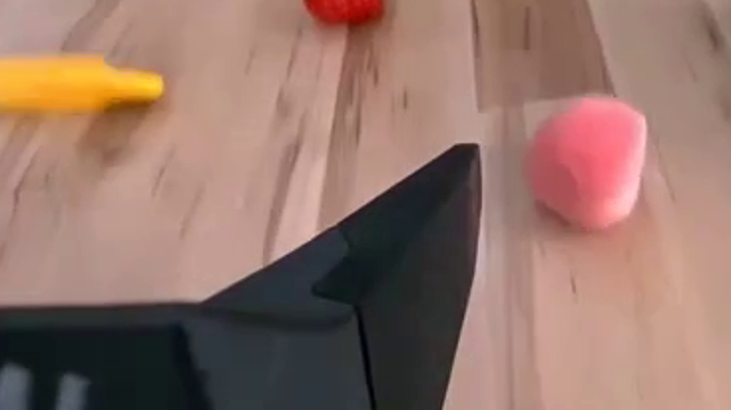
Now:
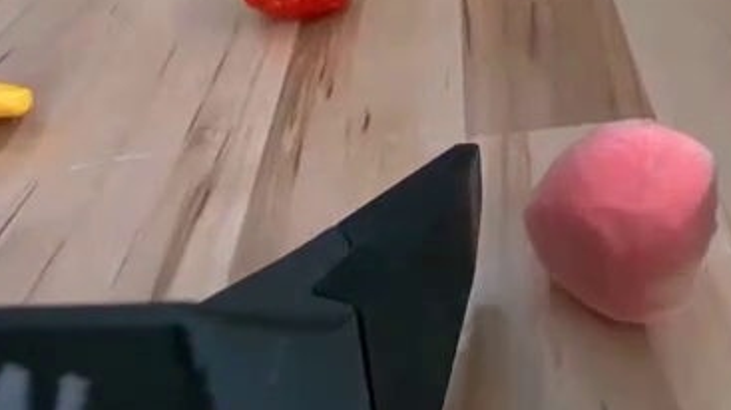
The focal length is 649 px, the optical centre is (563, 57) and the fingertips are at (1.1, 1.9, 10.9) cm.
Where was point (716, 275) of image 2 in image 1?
[648, 197]
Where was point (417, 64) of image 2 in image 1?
[439, 57]
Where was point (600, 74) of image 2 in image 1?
[576, 61]
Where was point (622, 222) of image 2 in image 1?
[585, 164]
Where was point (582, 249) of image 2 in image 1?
[560, 185]
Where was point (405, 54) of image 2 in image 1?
[430, 49]
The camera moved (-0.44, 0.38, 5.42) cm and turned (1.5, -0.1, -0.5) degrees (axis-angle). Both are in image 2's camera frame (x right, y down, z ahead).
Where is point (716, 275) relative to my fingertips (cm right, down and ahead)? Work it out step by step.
In image 1: (648, 197)
Lens distortion: small
Without the rotation = (648, 197) rotated by (-1.5, 0.1, 0.5) degrees = (648, 216)
Shift in x = 648 - 716 = -68 px
Pixels from centre = 648 - 563 = 85 px
Depth = (focal length * move right - pixels from centre * move ahead) / shift = (649 * (-0.44) - 85 * 5.42) / (-68) = (-285.56 - 460.7) / (-68) = -746.26 / (-68) = 11.0 cm
Right of the camera = (x - centre x) * depth / focal length = (716 - 563) * 11.0 / 649 = 2.6 cm
Down from the camera = (y - centre y) * depth / focal length = (275 - 57) * 11.0 / 649 = 3.7 cm
From the fingertips = (right, down, depth) - fingertips = (2.6, 3.7, 11.0) - (1.1, 1.9, 10.9) = (1.5, 1.8, 0.1) cm
Between the fingers? maybe
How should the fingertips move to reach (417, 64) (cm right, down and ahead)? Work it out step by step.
In image 1: (439, 57)
Lens distortion: small
Without the rotation = (439, 57) rotated by (-1.5, 0.1, 0.5) degrees = (440, 73)
Shift in x = 440 - 417 = 23 px
Pixels from centre = 440 - 563 = -123 px
Depth = (focal length * move right - pixels from centre * move ahead) / shift = (649 * (-0.44) - (-123) * 5.42) / 23 = (-285.56 - (-666.66)) / 23 = 381.1 / 23 = 16.6 cm
Right of the camera = (x - centre x) * depth / focal length = (417 - 563) * 16.6 / 649 = -3.7 cm
Down from the camera = (y - centre y) * depth / focal length = (64 - 57) * 16.6 / 649 = 0.2 cm
From the fingertips = (right, down, depth) - fingertips = (-3.7, 0.2, 16.6) - (1.1, 1.9, 10.9) = (-4.8, -1.7, 5.7) cm
Between the fingers? no
